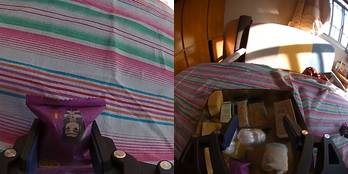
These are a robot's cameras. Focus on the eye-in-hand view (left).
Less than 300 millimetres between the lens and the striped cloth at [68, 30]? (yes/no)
Yes
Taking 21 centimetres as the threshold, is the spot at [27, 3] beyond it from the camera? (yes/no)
No
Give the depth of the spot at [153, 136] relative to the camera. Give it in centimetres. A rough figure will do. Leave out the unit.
14
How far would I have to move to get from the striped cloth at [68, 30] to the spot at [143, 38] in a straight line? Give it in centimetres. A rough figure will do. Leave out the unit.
10
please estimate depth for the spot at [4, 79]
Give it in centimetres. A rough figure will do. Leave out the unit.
12
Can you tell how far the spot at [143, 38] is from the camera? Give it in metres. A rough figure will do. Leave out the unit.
0.20
